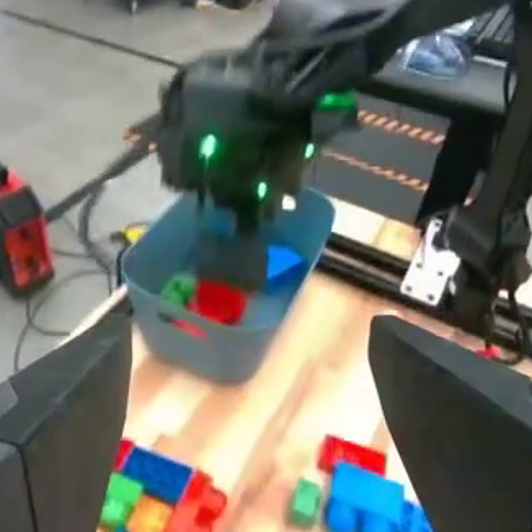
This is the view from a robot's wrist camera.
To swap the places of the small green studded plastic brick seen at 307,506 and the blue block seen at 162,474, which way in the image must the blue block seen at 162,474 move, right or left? Right
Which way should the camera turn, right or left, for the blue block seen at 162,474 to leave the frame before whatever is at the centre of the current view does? Right
